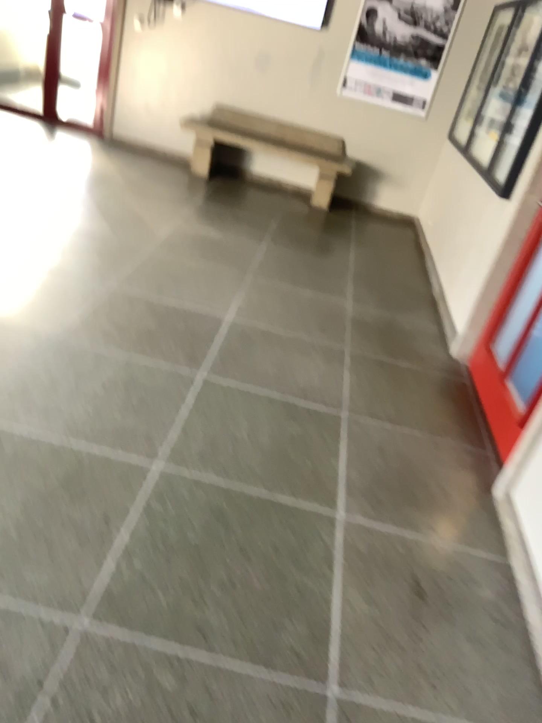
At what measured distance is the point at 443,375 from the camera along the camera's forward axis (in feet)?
11.2

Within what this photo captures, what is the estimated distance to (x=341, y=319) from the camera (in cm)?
378

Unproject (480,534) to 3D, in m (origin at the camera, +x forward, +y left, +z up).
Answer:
(2.30, -0.78, -0.66)

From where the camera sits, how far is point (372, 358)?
11.2ft

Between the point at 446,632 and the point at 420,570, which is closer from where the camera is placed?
the point at 446,632

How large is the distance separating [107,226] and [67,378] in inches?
80.3

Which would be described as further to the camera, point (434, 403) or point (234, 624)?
point (434, 403)

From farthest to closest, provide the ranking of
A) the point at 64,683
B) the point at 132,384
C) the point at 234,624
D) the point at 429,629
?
1. the point at 132,384
2. the point at 429,629
3. the point at 234,624
4. the point at 64,683

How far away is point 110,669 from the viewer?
5.00ft

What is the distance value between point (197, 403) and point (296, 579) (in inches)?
37.2

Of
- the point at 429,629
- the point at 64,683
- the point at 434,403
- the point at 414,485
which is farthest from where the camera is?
the point at 434,403

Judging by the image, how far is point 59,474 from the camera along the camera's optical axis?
2.07 metres

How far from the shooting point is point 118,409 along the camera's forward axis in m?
2.45

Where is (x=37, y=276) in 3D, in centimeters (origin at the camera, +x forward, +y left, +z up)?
(333, 129, 45)

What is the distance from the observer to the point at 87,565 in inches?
70.0

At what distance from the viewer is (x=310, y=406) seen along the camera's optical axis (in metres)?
2.81

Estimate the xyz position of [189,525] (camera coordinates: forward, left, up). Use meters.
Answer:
(2.00, 0.27, -0.55)

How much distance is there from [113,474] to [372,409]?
132 centimetres

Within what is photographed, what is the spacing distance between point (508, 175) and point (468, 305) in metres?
0.80

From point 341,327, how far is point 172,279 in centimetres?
107

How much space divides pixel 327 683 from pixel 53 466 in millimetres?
1132

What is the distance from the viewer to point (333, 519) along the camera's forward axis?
219 cm

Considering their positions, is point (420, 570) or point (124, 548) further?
point (420, 570)
